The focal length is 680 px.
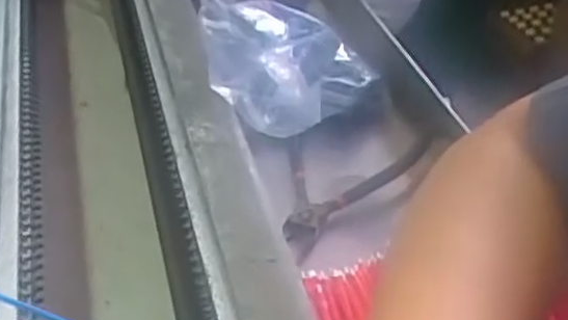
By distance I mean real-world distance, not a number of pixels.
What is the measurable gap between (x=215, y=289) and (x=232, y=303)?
0.051 ft

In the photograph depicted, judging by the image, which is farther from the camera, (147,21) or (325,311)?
(147,21)

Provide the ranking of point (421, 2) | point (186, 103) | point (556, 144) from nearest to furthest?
point (556, 144) → point (186, 103) → point (421, 2)

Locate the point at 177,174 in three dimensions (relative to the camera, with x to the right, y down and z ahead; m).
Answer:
(-0.071, 0.009, 0.451)

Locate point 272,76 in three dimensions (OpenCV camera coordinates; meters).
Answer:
(-0.009, -0.066, 0.538)

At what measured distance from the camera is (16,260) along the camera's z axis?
1.290 feet

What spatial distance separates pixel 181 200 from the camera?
1.436 ft

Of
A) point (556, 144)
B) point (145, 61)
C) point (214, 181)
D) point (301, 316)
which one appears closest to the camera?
point (556, 144)

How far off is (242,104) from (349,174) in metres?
0.10

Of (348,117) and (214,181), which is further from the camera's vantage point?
(348,117)

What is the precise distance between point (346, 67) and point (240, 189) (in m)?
0.19

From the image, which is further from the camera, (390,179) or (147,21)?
(147,21)

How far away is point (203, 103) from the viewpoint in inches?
19.45

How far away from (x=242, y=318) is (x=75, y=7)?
611mm

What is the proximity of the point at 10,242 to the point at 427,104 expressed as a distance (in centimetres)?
35.2

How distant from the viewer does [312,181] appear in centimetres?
50.8

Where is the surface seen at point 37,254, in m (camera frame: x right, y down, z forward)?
(-0.162, 0.062, 0.448)

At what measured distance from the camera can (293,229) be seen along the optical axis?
1.546 ft

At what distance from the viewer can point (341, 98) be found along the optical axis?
0.55 metres

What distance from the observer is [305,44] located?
603mm

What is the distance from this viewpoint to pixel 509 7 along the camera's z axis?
85.66 inches

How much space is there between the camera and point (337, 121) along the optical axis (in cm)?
54.7
